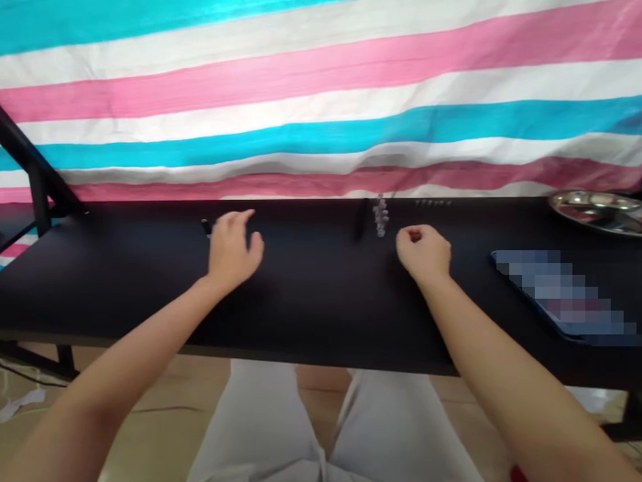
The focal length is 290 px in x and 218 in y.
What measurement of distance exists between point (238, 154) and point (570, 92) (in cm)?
47.7

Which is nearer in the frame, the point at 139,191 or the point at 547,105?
the point at 547,105

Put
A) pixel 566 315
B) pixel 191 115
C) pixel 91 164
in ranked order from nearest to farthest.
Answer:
pixel 191 115 < pixel 566 315 < pixel 91 164

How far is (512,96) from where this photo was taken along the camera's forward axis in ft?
1.48

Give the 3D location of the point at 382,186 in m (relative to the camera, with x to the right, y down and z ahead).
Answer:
(0.114, -0.144, 0.597)

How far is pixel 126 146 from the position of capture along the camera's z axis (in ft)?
1.49

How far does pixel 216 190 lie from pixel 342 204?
0.872 ft

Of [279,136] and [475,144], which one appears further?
[475,144]

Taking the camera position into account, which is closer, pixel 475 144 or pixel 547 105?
pixel 547 105

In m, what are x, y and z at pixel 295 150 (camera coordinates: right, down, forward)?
(-0.048, -0.219, 0.517)

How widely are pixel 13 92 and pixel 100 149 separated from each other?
0.537 ft

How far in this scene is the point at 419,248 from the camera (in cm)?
43.6

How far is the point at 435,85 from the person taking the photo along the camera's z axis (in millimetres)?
442

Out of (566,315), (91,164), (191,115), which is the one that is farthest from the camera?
(91,164)

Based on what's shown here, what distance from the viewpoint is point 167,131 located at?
16.53 inches

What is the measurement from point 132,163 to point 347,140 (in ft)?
1.37

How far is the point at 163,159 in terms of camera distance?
0.49 m

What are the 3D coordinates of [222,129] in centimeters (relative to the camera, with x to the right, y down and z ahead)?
(-16.0, -24.3, 43.6)

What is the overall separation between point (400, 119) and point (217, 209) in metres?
0.47

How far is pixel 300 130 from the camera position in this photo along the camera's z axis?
18.61 inches

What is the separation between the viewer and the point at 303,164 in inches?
20.79

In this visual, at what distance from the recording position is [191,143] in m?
0.46

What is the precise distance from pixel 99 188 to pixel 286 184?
43.3 centimetres
